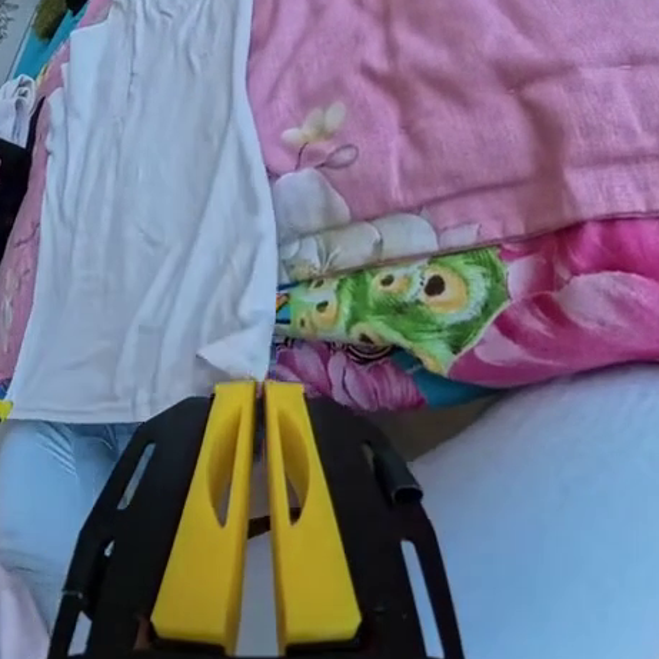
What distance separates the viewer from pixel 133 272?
0.313m

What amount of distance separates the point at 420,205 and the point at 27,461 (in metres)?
0.547

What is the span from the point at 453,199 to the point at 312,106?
0.102 meters

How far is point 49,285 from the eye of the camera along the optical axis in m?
0.441

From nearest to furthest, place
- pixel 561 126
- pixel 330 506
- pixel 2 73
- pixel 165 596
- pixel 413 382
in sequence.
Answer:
pixel 165 596
pixel 330 506
pixel 561 126
pixel 413 382
pixel 2 73

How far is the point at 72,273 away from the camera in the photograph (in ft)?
1.302

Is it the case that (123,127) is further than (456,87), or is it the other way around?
(123,127)

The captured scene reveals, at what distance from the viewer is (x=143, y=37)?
0.416m

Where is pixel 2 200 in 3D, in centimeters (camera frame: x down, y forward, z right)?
(-28.9, 62.0, -64.4)

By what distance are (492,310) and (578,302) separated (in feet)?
0.135

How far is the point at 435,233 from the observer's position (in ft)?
0.616

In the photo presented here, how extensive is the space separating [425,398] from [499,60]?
0.600ft

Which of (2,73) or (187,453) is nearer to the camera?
(187,453)

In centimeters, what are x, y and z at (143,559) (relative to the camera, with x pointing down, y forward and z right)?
(4.1, 5.8, -3.2)

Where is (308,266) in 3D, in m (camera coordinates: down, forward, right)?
(-0.035, 0.225, -0.011)

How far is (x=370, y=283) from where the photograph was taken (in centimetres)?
20.6

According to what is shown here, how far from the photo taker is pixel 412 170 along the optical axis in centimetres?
18.6

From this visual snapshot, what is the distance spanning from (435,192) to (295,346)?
0.423 feet

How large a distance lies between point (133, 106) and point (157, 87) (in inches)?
2.04

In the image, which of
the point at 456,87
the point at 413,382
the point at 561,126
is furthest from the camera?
the point at 413,382

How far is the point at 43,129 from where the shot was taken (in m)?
0.634

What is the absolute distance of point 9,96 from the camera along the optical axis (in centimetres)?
62.2
